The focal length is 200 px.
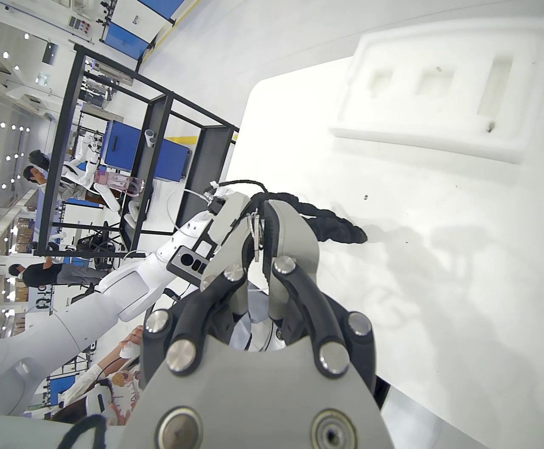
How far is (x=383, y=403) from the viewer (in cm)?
50.1

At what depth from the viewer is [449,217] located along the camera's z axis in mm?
301

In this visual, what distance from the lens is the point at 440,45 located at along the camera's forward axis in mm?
300

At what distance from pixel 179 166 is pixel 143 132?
1.221m

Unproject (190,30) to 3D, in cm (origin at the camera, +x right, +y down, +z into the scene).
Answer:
(-129.7, -325.0, 334.8)

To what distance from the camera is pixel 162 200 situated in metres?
3.020

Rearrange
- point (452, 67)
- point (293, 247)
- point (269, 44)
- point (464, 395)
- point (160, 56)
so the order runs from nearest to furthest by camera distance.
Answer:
1. point (293, 247)
2. point (464, 395)
3. point (452, 67)
4. point (269, 44)
5. point (160, 56)

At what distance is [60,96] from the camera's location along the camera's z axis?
467.8cm

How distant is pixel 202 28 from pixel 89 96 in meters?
3.688

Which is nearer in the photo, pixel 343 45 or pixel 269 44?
pixel 343 45

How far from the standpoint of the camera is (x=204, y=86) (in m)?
2.539

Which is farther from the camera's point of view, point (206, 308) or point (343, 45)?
point (343, 45)

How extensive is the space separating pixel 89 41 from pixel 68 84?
6670mm

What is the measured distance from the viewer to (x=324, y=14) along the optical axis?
1.360m

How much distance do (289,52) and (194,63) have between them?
209.3 cm

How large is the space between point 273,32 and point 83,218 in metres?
5.134

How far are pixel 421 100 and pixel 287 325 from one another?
42.3 centimetres

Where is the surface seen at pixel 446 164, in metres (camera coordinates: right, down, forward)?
(0.299, -0.085, 0.312)

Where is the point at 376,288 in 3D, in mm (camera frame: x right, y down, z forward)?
(205, 132, 361)

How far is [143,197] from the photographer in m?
0.956

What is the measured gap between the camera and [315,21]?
1.404m

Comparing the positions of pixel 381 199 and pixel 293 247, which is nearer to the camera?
pixel 293 247

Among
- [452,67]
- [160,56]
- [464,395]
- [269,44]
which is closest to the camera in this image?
[464,395]
